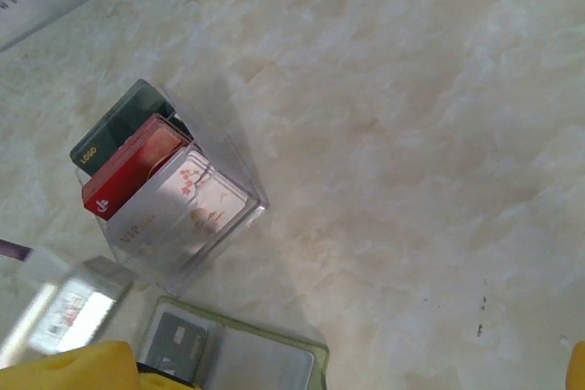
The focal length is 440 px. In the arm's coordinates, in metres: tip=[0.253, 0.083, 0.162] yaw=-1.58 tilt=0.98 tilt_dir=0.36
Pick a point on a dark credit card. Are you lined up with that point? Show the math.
Dark credit card: pixel (173, 344)
Where the gripper would land if lowered straight down: (498, 383)
Gap right in the picture ≈ -0.212 m
Gap up in the picture ≈ 0.029 m
Picture right, in the arm's axes = (cos(yaw), sin(yaw)) = (cos(-1.58), sin(-1.58)) = (-0.009, -1.000)
Picture up, in the arm's axes = (-sin(yaw), cos(yaw)) = (1.000, -0.009)
Move = gap right × picture right + gap up × picture up = -0.212 × (-0.009, -1.000) + 0.029 × (1.000, -0.009) = (0.031, 0.212) m
New position = tip + move = (0.253, 0.083) + (0.031, 0.212) = (0.284, 0.295) m
Length of the move = √(0.031² + 0.212²) = 0.214 m
Lined up (within 0.02 m)? 0.214 ≥ 0.02, so no
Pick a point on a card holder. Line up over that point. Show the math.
Card holder: pixel (189, 212)
Where the gripper would land if lowered straight down: (498, 383)
Gap right in the picture ≈ -0.191 m
Gap up in the picture ≈ 0.115 m
Picture right, in the arm's axes = (cos(yaw), sin(yaw)) = (cos(-1.58), sin(-1.58)) = (-0.009, -1.000)
Picture up, in the arm's axes = (-sin(yaw), cos(yaw)) = (1.000, -0.009)
Move = gap right × picture right + gap up × picture up = -0.191 × (-0.009, -1.000) + 0.115 × (1.000, -0.009) = (0.117, 0.190) m
New position = tip + move = (0.253, 0.083) + (0.117, 0.190) = (0.370, 0.273) m
Length of the move = √(0.117² + 0.190²) = 0.223 m
Already lined up (within 0.02 m)? 0.223 ≥ 0.02, so no
